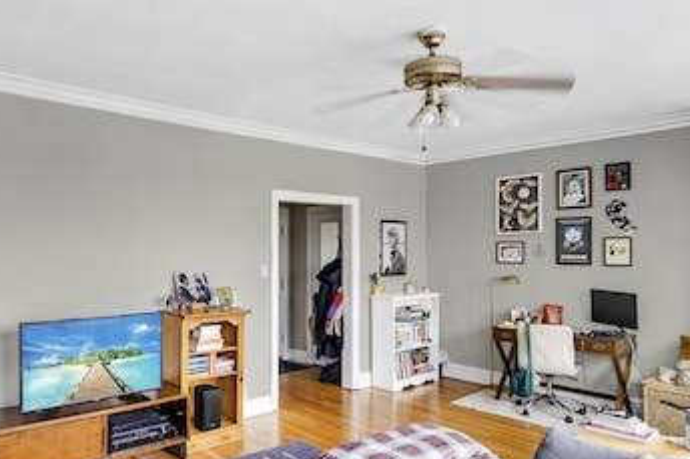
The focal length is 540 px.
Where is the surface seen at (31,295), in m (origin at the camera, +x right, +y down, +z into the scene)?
(-2.09, 0.43, 3.28)

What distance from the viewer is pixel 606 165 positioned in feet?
18.3

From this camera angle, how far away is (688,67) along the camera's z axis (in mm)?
3872

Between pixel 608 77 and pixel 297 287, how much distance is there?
171 inches

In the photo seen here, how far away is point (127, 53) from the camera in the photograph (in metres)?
3.06

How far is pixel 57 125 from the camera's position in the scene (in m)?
3.51

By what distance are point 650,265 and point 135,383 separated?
4523 millimetres

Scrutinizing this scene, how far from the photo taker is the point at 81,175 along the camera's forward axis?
361 centimetres

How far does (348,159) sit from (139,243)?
253 centimetres

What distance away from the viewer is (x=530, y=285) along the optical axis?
5958mm

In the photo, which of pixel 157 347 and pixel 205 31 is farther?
pixel 157 347

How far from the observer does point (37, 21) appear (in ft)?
8.53

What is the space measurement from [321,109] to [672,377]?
3.59 meters

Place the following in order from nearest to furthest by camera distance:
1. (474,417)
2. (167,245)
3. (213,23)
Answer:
1. (213,23)
2. (167,245)
3. (474,417)

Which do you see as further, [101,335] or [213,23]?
[101,335]

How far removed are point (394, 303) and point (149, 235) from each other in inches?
112

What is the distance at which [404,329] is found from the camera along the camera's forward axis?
235 inches

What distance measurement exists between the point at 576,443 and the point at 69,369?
9.24 ft

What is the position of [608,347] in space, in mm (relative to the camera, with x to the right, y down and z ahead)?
(2261, 1081, 5104)

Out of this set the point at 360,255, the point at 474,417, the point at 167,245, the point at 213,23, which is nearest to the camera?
the point at 213,23

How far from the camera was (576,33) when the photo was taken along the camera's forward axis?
3171mm

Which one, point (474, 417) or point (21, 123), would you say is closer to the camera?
point (21, 123)

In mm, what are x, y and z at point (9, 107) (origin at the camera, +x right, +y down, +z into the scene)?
(-2158, -783, 3276)
